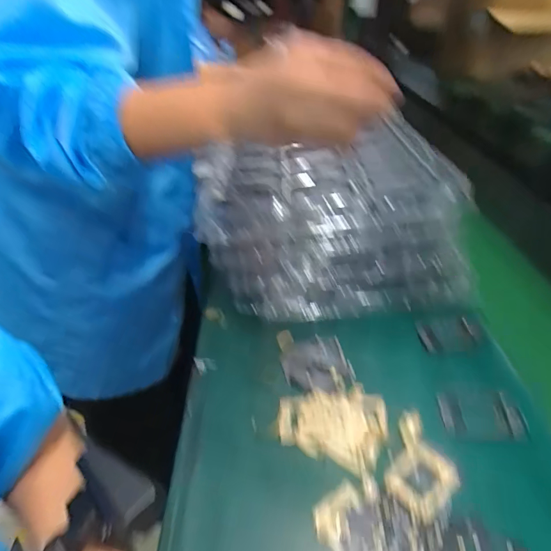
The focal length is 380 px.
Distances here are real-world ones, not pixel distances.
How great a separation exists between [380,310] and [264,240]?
0.174 m

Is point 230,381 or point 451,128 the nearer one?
point 230,381

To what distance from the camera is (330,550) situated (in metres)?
0.297

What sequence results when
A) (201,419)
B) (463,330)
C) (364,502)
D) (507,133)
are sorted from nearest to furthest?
(364,502) → (201,419) → (463,330) → (507,133)

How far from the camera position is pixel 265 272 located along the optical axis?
46.4 centimetres

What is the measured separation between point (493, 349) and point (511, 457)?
0.121 meters

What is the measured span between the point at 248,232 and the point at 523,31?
1843 millimetres

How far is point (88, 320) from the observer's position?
1.916 feet

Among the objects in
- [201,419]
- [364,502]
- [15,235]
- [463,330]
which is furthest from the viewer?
[15,235]

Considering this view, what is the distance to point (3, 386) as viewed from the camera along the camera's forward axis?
268 mm

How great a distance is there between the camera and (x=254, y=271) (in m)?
0.462

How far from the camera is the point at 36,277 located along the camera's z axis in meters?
0.531

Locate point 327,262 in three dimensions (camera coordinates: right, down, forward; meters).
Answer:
(0.063, -0.016, 0.453)

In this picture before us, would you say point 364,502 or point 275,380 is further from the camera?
point 275,380

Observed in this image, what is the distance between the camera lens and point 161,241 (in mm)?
597

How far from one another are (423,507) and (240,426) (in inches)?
6.88

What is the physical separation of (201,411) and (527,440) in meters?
0.312

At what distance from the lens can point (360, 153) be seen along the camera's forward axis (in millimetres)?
478

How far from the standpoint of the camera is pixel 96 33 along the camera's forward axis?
339mm

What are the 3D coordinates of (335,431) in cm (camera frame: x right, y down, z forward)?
(5.8, 15.0, 36.8)

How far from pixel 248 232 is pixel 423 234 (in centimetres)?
19.9

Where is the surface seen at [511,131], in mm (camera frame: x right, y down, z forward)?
(754, -458, 1185)
